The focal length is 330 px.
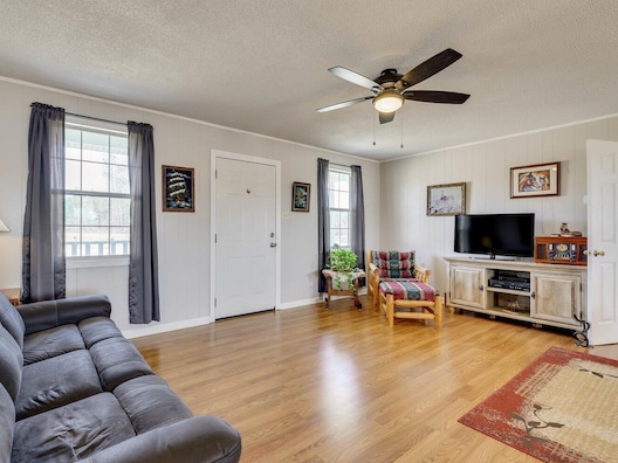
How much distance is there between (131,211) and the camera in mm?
3255

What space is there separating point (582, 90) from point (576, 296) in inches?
81.5

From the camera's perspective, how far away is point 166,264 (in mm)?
3566

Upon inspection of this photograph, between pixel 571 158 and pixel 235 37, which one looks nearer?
pixel 235 37

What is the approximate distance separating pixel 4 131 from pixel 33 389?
2465mm

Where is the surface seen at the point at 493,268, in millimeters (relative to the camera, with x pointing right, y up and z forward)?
(2311, -467, 4269)

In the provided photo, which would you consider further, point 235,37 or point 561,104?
point 561,104

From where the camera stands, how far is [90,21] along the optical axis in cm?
196

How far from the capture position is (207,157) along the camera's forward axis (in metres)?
3.91

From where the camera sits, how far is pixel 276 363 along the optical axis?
9.17 feet

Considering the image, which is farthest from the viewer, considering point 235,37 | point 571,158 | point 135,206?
point 571,158

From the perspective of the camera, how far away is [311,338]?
11.3 ft

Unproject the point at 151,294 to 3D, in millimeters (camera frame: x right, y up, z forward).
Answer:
(-1654, -656, 3323)

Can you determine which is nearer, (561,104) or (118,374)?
(118,374)

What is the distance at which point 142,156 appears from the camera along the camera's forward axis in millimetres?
3323

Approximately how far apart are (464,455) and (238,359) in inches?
71.2

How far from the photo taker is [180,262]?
12.1ft

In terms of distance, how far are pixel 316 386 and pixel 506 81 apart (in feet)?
9.69

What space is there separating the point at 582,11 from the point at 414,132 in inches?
90.7

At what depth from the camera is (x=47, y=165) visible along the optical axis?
278cm

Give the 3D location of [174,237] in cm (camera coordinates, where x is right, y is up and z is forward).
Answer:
(-154, -7, 364)

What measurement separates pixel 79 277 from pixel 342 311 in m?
3.16

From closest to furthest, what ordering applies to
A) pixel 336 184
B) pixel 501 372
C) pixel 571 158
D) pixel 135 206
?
pixel 501 372
pixel 135 206
pixel 571 158
pixel 336 184
